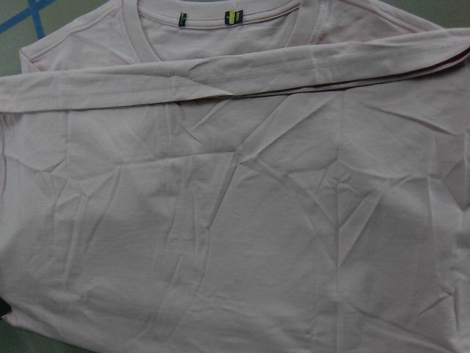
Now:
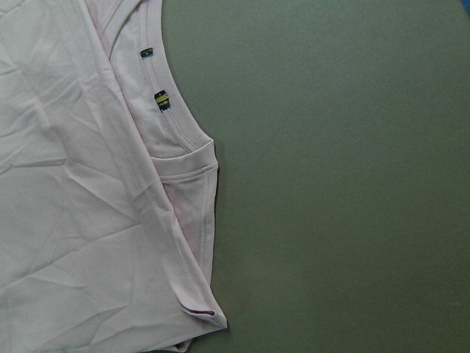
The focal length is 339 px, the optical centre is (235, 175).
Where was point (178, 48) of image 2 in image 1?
out of view
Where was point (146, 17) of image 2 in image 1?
out of view
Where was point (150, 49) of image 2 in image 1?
out of view
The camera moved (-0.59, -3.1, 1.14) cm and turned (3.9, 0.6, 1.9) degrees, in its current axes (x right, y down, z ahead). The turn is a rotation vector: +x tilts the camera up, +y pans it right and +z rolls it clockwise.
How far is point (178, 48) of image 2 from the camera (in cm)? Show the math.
Same point in image 1: out of view, so can't triangulate
Estimated depth ≈ 31.6 cm
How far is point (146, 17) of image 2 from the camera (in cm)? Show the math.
Same point in image 1: out of view, so can't triangulate
Estimated depth ≈ 32.6 cm
